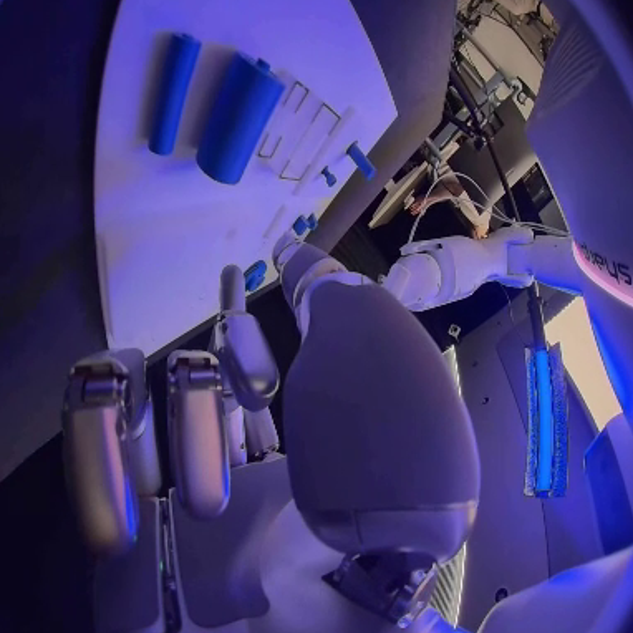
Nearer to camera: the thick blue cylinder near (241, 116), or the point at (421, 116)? Should be the thick blue cylinder near (241, 116).
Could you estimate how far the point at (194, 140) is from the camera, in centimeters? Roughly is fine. Roughly 11 centimeters.
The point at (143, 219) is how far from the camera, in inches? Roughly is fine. I'd estimate 5 inches.
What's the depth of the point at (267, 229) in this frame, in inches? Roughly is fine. The camera is 11 inches from the point at (267, 229).
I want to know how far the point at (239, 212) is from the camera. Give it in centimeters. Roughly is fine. It's about 21 centimeters away.
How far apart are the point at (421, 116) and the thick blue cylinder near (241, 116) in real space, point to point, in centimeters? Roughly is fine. ~50 centimeters
